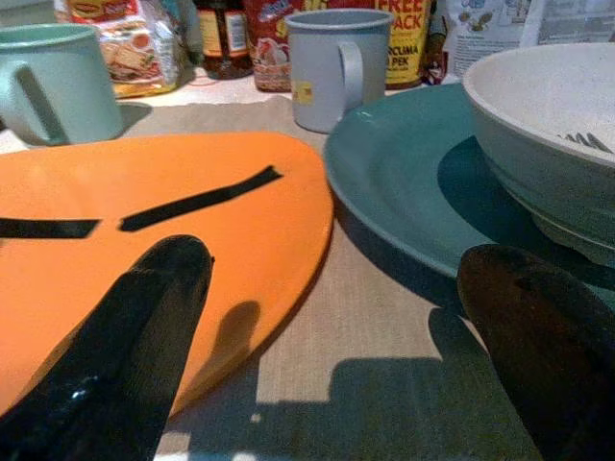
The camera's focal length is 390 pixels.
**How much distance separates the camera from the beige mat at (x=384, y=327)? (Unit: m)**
The beige mat at (x=384, y=327) sits about 0.145 m away.

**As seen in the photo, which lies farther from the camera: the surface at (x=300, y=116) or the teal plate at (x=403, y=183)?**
The surface at (x=300, y=116).

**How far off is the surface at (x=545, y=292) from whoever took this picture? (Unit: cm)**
7.1 cm or so.

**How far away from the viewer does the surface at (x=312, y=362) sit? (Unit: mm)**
Roughly 136 mm.

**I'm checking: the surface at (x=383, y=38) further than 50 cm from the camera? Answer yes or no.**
No.

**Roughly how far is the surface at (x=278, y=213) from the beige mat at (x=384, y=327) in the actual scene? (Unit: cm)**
I'd say 7.8 cm.

